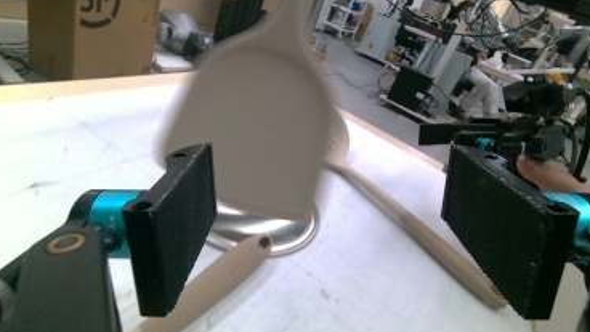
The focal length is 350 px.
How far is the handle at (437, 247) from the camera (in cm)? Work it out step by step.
Real size: about 21.5 cm
Endpoints: (345, 165), (504, 307)
Size in the image = sqrt((504 - 345)^2 + (307 - 165)^2) = 213 px
Distance = focal length * real size / size in the image = 350 * 21.5 / 213 = 35.3 cm
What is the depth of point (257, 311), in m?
0.23
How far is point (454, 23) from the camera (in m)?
3.22
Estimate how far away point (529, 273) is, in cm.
6.9
